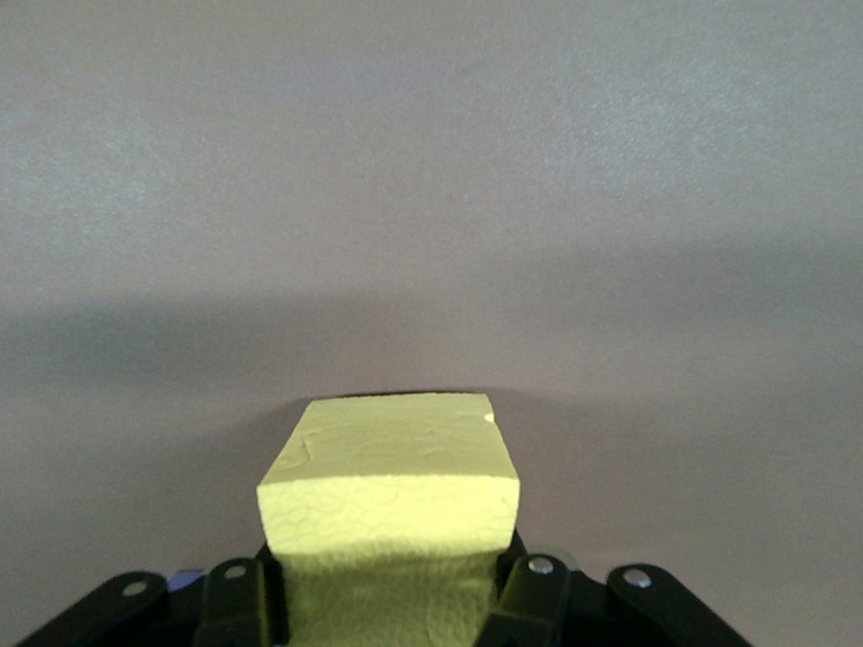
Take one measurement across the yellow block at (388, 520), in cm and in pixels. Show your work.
True size ≈ 5.7 cm
Edge pixels: (262, 520), (514, 520)
Apparent size = 514 − 262 = 252 px
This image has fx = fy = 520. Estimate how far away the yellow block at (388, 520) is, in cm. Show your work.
Depth = focal length × true size / apparent size = 520 × 5.7 / 252 = 11.8 cm
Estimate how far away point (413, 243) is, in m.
0.177
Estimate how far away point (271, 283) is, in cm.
17.8
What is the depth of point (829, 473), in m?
0.196
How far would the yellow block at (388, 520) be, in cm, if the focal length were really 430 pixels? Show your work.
Depth = focal length × true size / apparent size = 430 × 5.7 / 252 = 9.7 cm
